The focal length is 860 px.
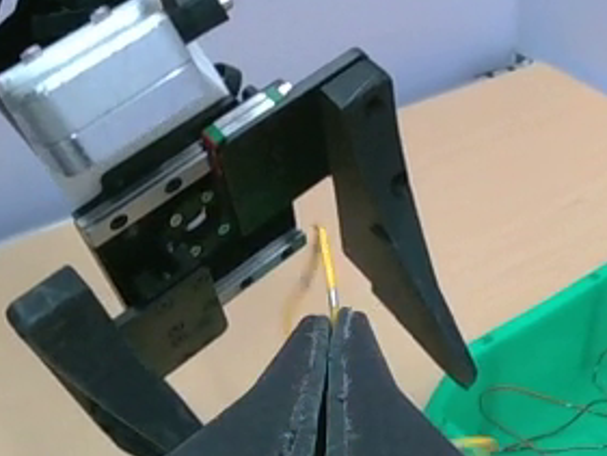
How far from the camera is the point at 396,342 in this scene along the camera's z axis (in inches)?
23.11

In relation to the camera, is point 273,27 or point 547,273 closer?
point 547,273

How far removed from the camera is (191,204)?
0.291 metres

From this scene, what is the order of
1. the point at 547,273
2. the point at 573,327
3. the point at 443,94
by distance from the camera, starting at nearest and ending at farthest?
1. the point at 573,327
2. the point at 547,273
3. the point at 443,94

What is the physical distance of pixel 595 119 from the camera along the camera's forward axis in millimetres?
811

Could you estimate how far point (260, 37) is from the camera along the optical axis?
0.791 meters

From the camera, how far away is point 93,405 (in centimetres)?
27.6

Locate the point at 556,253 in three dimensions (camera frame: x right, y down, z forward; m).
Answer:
(0.196, 0.020, 0.652)

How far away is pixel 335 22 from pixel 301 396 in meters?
0.753

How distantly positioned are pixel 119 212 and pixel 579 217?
51.2 cm

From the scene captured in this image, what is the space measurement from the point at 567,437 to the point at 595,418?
2.4cm

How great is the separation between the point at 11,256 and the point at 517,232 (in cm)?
40.3

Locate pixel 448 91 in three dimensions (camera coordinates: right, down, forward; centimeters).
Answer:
(14.9, -14.0, 87.0)

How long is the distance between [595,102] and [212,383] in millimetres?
499

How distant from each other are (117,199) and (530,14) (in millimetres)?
769

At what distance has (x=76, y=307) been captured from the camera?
240mm

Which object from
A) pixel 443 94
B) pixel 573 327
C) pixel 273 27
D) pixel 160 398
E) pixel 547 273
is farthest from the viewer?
pixel 443 94

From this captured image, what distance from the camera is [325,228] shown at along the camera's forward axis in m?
0.692

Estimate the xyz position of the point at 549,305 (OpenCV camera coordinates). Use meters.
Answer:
(0.145, 0.046, 0.495)

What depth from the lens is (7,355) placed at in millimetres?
601

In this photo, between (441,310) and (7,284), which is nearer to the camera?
(441,310)

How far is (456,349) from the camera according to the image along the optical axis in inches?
11.95

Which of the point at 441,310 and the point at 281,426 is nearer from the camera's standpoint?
the point at 281,426
